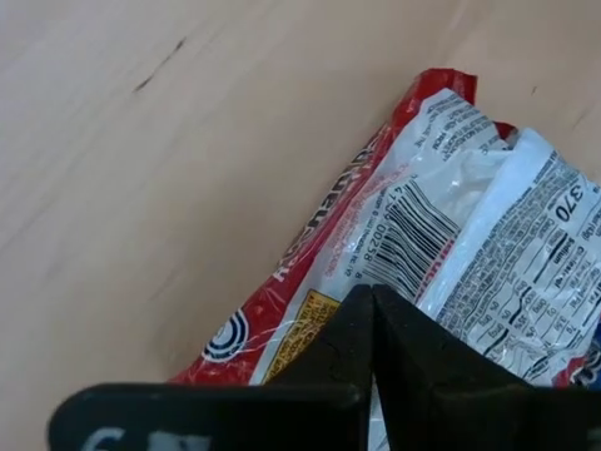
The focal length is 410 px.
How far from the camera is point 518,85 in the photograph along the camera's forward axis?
0.121 metres

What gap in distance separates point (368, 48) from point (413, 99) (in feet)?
0.073

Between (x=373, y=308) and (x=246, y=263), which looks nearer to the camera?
(x=373, y=308)

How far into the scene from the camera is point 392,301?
0.299 feet

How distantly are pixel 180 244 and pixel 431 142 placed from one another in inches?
2.76

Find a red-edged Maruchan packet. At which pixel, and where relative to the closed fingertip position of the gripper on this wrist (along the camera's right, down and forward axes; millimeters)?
(491, 214), offset (30, -23, -8)

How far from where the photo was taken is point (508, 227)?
3.95 inches

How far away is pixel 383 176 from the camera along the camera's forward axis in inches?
3.97

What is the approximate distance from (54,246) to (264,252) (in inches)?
2.04

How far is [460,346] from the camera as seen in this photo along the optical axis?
6.7cm

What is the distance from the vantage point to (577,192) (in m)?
0.103

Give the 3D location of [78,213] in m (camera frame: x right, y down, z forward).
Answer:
(-0.055, -0.003, 0.105)

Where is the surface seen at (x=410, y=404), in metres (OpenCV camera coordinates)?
(0.019, 0.031, 0.068)

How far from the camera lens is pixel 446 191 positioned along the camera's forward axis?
0.328 feet

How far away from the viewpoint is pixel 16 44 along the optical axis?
3.95 inches

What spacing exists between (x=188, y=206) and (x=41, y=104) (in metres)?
0.041

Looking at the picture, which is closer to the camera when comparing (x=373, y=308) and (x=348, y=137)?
(x=373, y=308)

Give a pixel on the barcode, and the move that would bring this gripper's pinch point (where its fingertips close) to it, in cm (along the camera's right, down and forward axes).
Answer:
(408, 232), offset (0.9, -1.8, -0.8)
